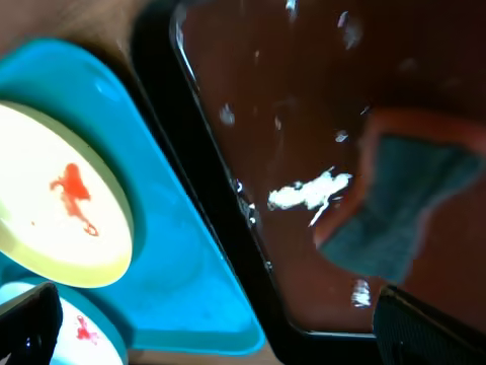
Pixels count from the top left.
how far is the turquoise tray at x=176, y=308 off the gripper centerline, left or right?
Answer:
Left 3.9 centimeters
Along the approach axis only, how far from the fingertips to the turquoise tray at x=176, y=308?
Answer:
16.5 centimeters
